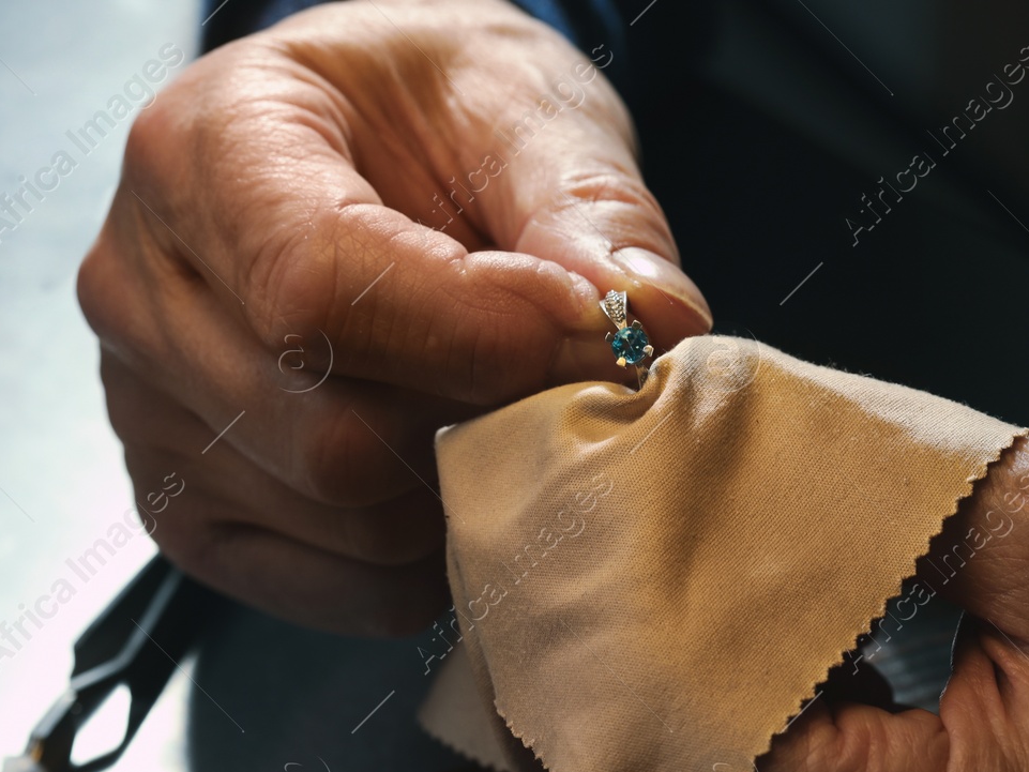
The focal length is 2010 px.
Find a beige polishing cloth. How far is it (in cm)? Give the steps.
Position in the image: (679, 569)
Endpoints: (453, 744), (931, 394)
Size in the image = sqrt((931 - 453)^2 + (744 - 394)^2) = 592 px
Actual size ≈ 8.9 cm
Distance = focal length * actual size / size in the image = 2010 * 8.9 / 592 = 30.2 cm
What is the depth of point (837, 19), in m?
0.53
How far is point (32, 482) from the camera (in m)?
0.49
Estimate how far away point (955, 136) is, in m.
0.53
